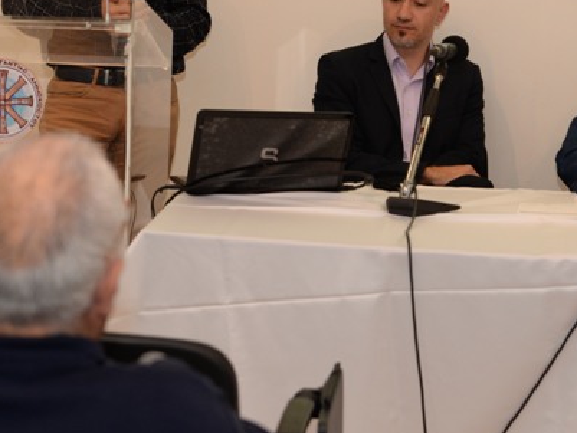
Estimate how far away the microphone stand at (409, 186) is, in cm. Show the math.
Endpoints: (445, 59), (395, 216)
Actual span ≈ 38.0 cm
Apparent span = sqrt((445 - 395)^2 + (216 - 59)^2) = 165 px
Focal length ≈ 2220 px
Distance = focal length * actual span / apparent span = 2220 * 38.0 / 165 = 511.3 cm
